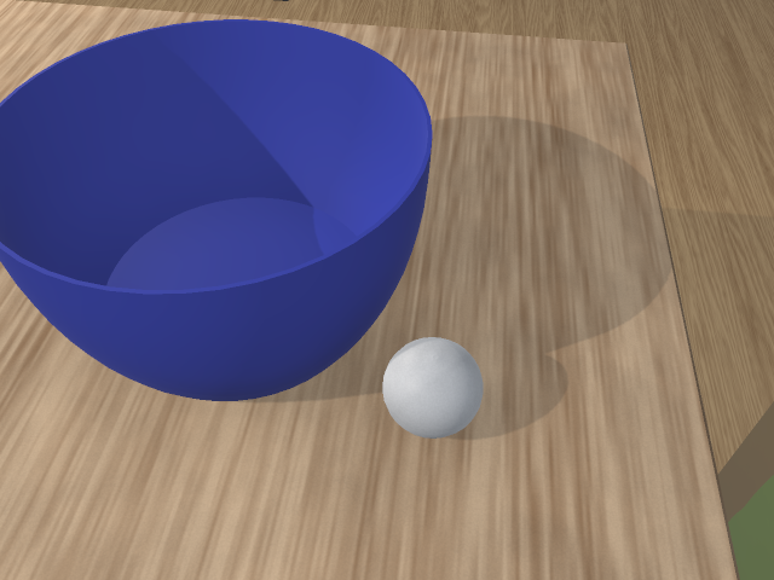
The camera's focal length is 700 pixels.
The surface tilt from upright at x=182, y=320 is 2 degrees.
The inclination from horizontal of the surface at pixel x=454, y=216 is 0 degrees.
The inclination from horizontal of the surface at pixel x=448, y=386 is 35 degrees.
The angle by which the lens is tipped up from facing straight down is 42 degrees.
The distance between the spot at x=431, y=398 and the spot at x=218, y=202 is 0.178 m.
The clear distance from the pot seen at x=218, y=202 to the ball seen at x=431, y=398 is 0.015 m.
